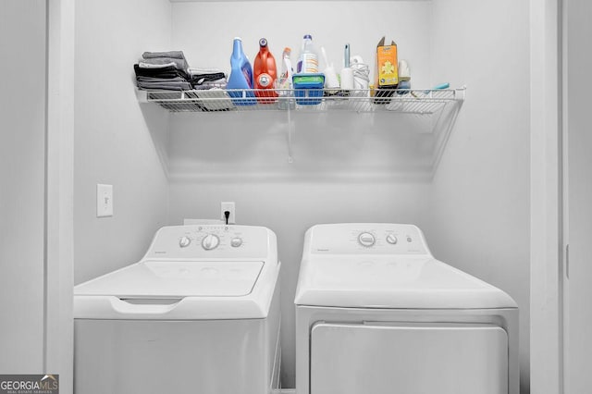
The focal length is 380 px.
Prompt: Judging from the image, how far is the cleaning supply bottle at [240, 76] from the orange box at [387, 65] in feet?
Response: 1.9

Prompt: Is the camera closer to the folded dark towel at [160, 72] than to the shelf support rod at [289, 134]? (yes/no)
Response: Yes.

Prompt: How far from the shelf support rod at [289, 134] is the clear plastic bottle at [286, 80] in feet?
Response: 0.8

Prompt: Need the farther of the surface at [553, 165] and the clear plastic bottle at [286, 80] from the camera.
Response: clear plastic bottle at [286, 80]

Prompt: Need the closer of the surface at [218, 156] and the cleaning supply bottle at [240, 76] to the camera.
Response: cleaning supply bottle at [240, 76]

